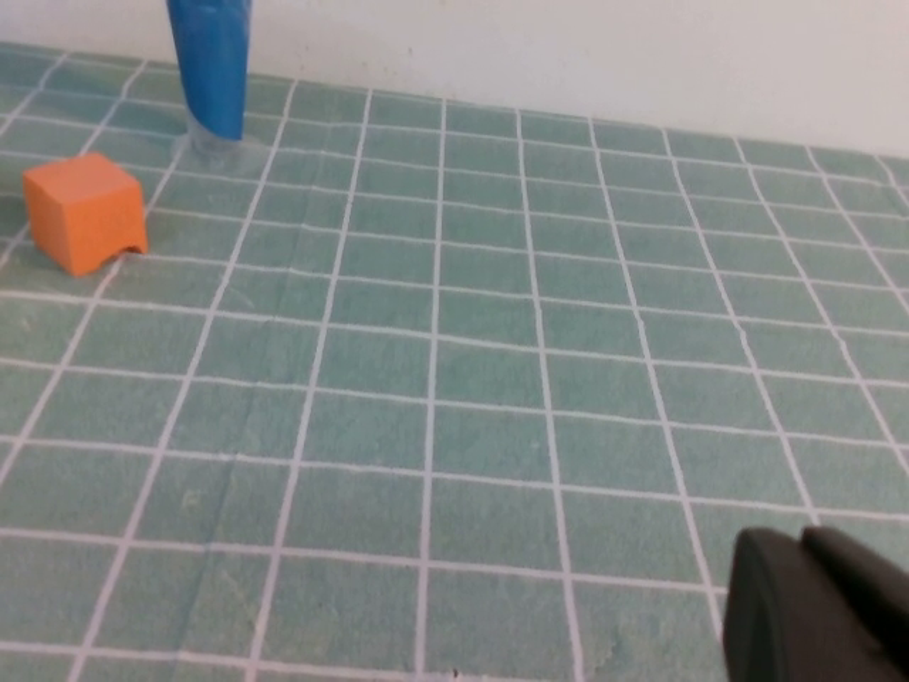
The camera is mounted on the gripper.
To fit around the orange block near 83,202, the fingers should spread 49 mm.
The range from the camera to the orange block near 83,202 is 365 mm.
